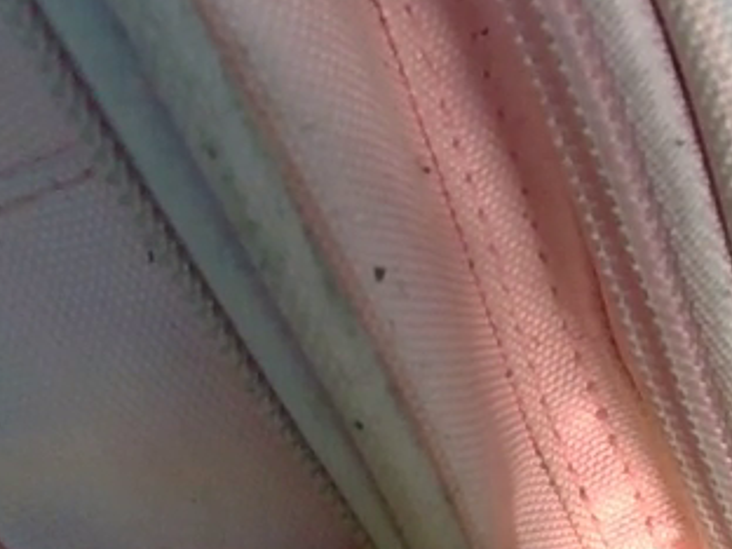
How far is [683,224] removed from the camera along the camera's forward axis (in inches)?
3.19

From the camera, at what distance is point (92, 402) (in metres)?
0.08

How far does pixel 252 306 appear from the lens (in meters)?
0.08

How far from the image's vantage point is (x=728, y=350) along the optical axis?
0.09 m

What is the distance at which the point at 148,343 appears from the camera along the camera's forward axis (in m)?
0.08
